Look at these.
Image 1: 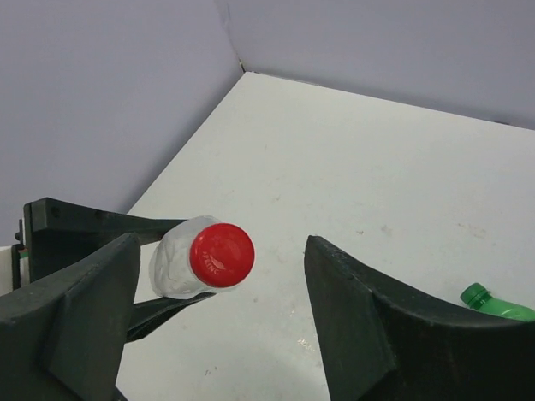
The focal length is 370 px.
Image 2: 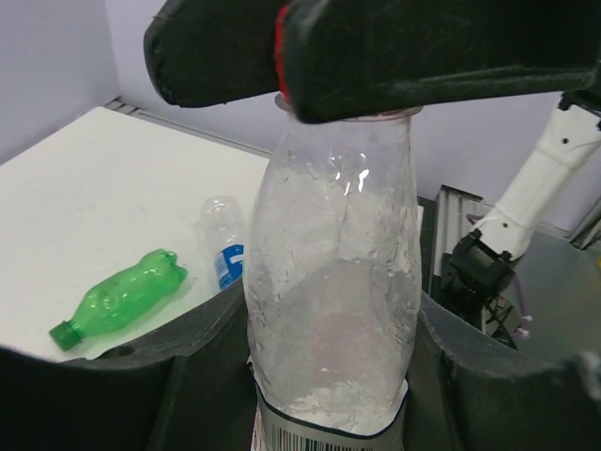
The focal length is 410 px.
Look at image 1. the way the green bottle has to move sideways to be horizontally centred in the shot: left.
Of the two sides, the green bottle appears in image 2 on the left.
